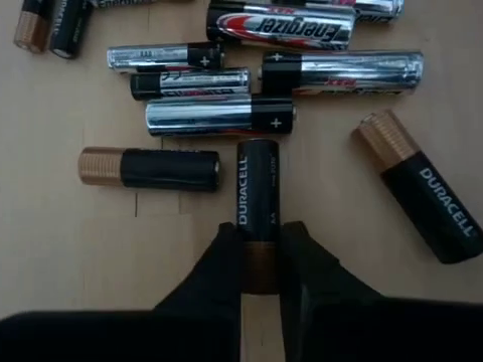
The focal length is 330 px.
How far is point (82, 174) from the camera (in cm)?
10.5
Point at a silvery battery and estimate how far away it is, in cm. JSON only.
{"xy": [192, 83], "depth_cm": 9.9}
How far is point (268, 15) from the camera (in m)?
0.096
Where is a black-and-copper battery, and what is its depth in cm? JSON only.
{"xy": [449, 229], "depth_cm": 8.2}
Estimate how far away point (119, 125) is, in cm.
10.8
